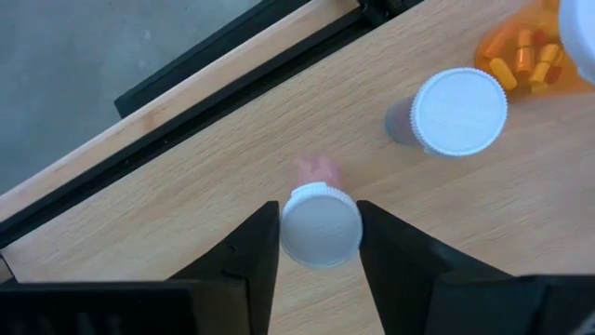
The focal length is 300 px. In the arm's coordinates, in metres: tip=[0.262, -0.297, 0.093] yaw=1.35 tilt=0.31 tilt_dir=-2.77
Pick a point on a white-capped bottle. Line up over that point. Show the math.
White-capped bottle: at (320, 224)
Where the gripper would land: (325, 217)
Offset right in the picture ≈ 0.000 m
Offset up in the picture ≈ 0.003 m
Picture right, in the arm's axes = (cos(yaw), sin(yaw)) = (cos(1.35), sin(1.35)) = (0.219, 0.976)
Picture up, in the arm's axes = (-sin(yaw), cos(yaw)) = (-0.976, 0.219)
Move = offset right × picture right + offset up × picture up = 0.000 × (0.219, 0.976) + 0.003 × (-0.976, 0.219) = (-0.003, 0.001) m
New position = tip + move = (0.262, -0.297) + (-0.003, 0.001) = (0.259, -0.296) m
Length of the move = √((-0.003)² + 0.001²) = 0.003 m
Lined up before moving (within 0.02 m)? 0.003 < 0.02, so yes
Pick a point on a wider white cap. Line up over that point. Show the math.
Wider white cap: at (459, 111)
Where the gripper would land: (325, 217)
Offset right in the picture ≈ 0.041 m
Offset up in the picture ≈ 0.037 m
Picture right, in the arm's axes = (cos(yaw), sin(yaw)) = (cos(1.35), sin(1.35)) = (0.219, 0.976)
Picture up, in the arm's axes = (-sin(yaw), cos(yaw)) = (-0.976, 0.219)
Move = offset right × picture right + offset up × picture up = 0.041 × (0.219, 0.976) + 0.037 × (-0.976, 0.219) = (-0.027, 0.048) m
New position = tip + move = (0.262, -0.297) + (-0.027, 0.048) = (0.235, -0.249) m
Length of the move = √((-0.027)² + 0.048²) = 0.055 m
Lined up before moving (within 0.02 m)? 0.055 ≥ 0.02, so no
